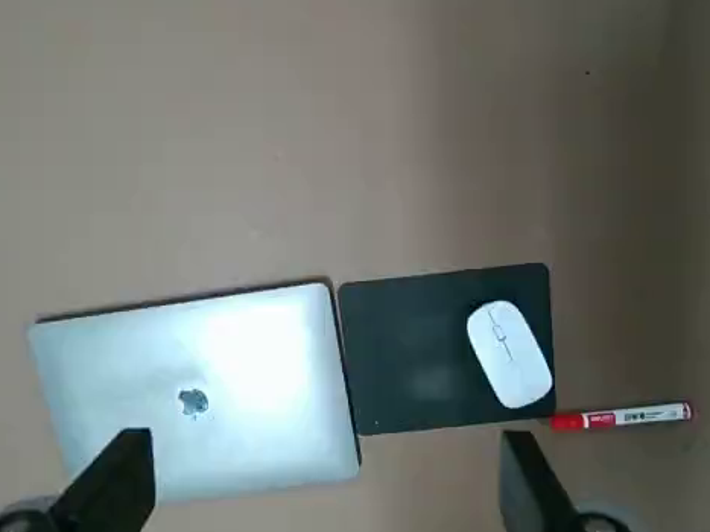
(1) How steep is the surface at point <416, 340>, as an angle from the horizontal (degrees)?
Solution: 1
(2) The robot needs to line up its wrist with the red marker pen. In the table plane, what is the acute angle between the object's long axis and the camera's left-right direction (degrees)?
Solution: 6
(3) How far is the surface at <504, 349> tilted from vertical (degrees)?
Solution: 85
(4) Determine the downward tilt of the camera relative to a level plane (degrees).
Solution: 78
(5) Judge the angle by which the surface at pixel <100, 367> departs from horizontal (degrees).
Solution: 1
